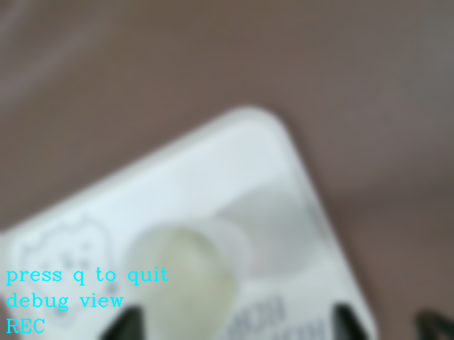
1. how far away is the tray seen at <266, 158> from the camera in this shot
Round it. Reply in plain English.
From the lens, the tray seen at <266, 158> is about 0.25 metres away.
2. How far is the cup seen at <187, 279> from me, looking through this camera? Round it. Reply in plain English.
The depth at the cup seen at <187, 279> is 0.26 metres.
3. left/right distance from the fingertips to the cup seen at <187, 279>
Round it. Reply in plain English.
Measured left/right from the fingertips, the cup seen at <187, 279> sits 0.05 metres to the left.
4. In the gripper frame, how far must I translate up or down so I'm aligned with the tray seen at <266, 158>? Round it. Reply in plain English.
According to the wrist camera, the tray seen at <266, 158> sits relative to the claw's center line at 0.08 metres up.
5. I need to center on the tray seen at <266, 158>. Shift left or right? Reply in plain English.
The tray seen at <266, 158> lies to the gripper's right.
